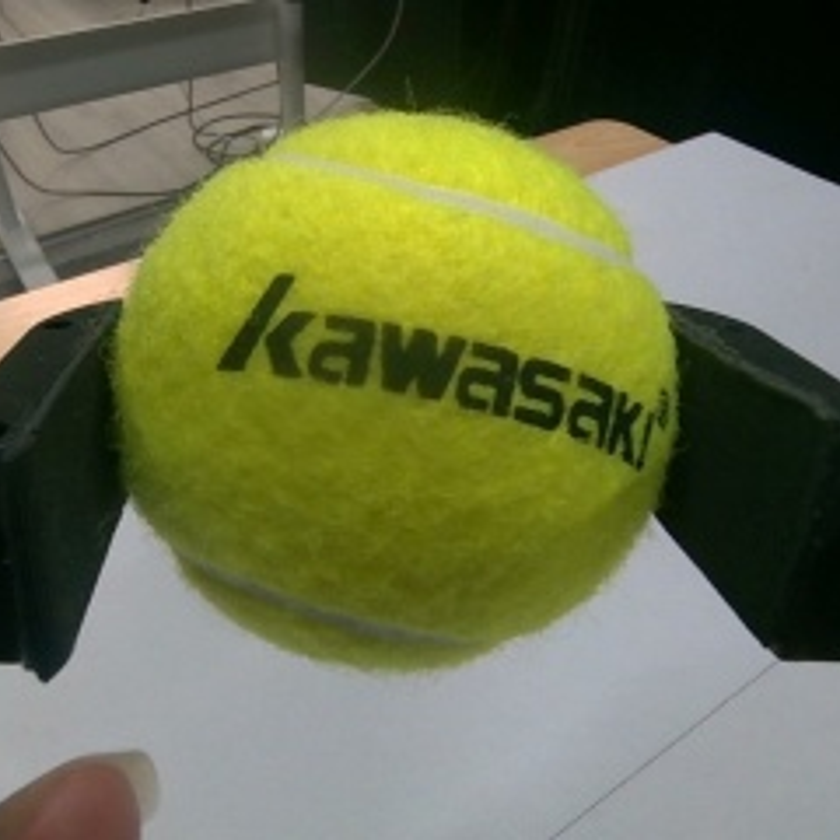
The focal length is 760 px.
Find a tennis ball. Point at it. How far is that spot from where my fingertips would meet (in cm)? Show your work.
Where the fingertips would meet: at (369, 387), depth ≈ 10.8 cm
Tennis ball: at (393, 351), depth ≈ 6.1 cm
Forward = object depth - fingertip depth = 6.1 - 10.8 = -4.7 cm
Right of the fingertips ≈ 0.0 cm
Down from the fingertips ≈ -0.1 cm
Total distance = sqrt(forward^2 + right^2 + down^2) = sqrt((-4.7)^2 + 0.0^2 + (-0.1)^2) = 4.7 cm
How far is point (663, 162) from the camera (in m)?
0.549
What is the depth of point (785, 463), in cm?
7.7
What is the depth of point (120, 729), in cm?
24.3
